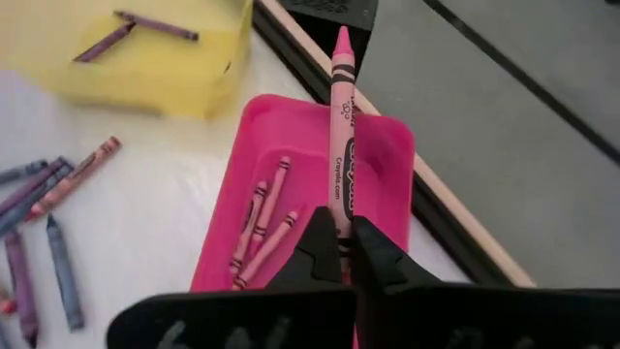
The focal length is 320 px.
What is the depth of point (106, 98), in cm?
28.0
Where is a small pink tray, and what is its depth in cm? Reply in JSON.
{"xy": [283, 130], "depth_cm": 26.7}
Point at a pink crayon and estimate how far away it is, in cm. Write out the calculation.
Location: (259, 233)
Opposite edges: (251, 256), (286, 156)
Span in the image = sqrt((286 - 251)^2 + (256 - 156)^2) = 106 px
True span: about 8.9 cm
Distance = focal length * true span / span in the image = 320 * 8.9 / 106 = 26.9 cm
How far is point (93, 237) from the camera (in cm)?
25.9
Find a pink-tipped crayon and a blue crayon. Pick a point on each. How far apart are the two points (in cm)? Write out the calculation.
Pink-tipped crayon: at (262, 188), depth: about 26.4 cm
Blue crayon: at (65, 277), depth: about 23.3 cm
Offset in the image plane: about 15.7 cm
Depth offset = 26.4 - 23.3 = 3.1 cm
Straight-line distance = sqrt(offset in the image plane^2 + depth offset^2) = sqrt(15.7^2 + 3.1^2) = 16.0 cm
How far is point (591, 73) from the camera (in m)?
1.506
